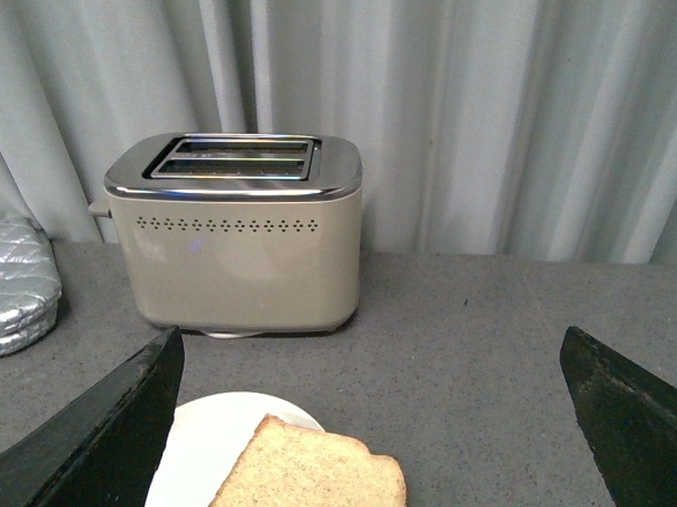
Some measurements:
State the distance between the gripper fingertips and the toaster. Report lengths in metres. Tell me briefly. It's 0.335 meters.
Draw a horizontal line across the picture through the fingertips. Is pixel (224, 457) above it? No.
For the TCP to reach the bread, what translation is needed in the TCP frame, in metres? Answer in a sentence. Shift 0.035 meters to the left, 0.258 meters down and 0.139 meters forward.
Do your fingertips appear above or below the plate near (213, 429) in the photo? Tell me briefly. In the photo, the fingertips are above the plate near (213, 429).
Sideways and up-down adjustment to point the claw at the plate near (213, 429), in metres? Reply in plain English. 0.108 meters to the left and 0.282 meters down, then it's aligned.
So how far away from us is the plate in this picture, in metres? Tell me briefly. Somewhere near 0.405 meters.
